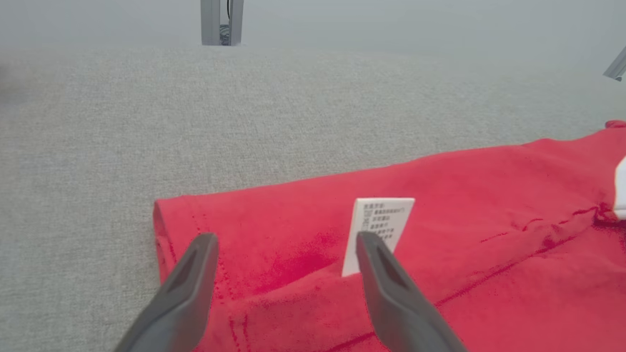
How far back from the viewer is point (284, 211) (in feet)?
0.557

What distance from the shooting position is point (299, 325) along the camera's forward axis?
12.8cm

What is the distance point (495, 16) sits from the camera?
754 mm

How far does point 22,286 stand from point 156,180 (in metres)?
0.078

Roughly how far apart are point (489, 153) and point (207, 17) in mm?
530

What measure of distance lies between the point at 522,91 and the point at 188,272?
0.418 metres

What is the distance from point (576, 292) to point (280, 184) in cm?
15.9

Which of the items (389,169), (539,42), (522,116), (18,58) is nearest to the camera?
(389,169)

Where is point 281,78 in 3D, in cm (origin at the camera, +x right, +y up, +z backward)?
(-2.8, 8.5, -31.2)

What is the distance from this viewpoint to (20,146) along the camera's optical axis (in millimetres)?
193

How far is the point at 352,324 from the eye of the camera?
13.4 cm

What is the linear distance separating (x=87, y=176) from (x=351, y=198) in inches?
5.66

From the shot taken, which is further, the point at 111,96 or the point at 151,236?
the point at 111,96

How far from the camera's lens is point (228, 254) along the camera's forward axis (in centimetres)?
14.6

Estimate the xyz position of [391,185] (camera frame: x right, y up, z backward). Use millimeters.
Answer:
(45, -6, -207)

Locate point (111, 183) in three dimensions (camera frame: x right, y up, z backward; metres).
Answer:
(-0.108, -0.004, -0.185)

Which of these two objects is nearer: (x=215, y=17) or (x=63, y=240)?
(x=63, y=240)

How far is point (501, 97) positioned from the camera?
0.368 metres

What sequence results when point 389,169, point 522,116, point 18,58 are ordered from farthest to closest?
point 522,116, point 18,58, point 389,169

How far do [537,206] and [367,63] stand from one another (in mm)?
224

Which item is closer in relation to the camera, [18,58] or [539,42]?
[18,58]

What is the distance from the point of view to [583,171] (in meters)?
0.248

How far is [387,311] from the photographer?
3.09 inches
